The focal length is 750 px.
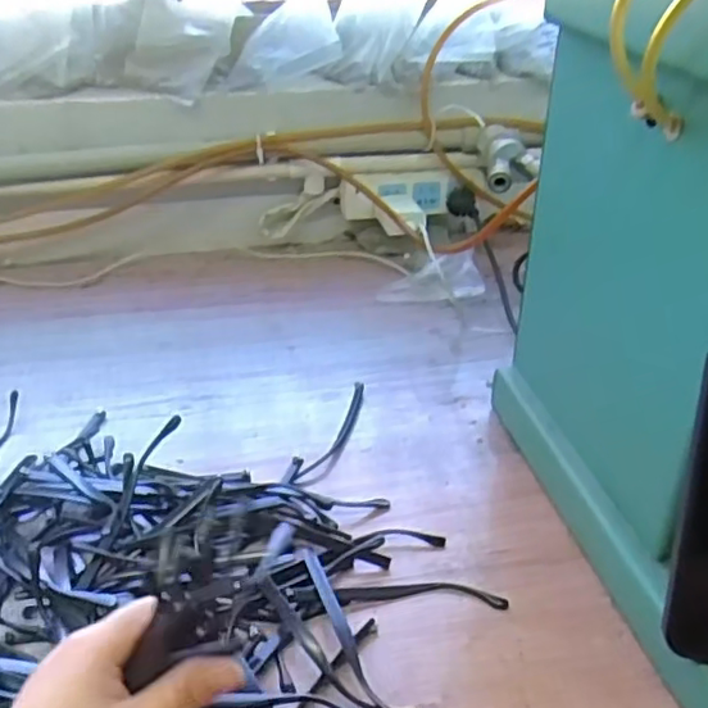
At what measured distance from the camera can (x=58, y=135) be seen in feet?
2.653

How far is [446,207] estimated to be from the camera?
35.55 inches

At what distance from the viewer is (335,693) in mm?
411

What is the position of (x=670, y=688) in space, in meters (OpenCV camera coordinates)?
(0.177, 0.187, 0.419)

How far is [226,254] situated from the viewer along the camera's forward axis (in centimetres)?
90.2

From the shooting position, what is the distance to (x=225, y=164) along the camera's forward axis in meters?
0.831

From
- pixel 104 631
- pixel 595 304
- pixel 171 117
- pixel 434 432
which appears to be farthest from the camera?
pixel 171 117

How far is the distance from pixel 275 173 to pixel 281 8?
7.37 inches

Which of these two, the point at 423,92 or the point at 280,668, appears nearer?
the point at 280,668

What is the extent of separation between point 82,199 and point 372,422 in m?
0.436

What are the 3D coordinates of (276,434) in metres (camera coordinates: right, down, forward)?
(-0.063, 0.065, 0.611)

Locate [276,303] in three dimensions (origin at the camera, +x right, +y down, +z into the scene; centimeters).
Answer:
(-8.3, -5.4, 80.0)

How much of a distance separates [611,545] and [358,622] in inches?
6.53

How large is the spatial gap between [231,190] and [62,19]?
246 millimetres

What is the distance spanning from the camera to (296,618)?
0.442m

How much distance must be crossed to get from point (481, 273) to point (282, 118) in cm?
28.0

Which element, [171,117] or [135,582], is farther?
[171,117]

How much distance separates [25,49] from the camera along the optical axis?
78.9 centimetres

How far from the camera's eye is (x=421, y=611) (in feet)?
1.530

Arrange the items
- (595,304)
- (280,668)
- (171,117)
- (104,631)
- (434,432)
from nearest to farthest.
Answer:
(104,631)
(280,668)
(595,304)
(434,432)
(171,117)

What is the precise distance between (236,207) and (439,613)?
549 millimetres

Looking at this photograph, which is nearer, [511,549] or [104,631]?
[104,631]

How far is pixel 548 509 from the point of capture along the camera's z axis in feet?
1.782
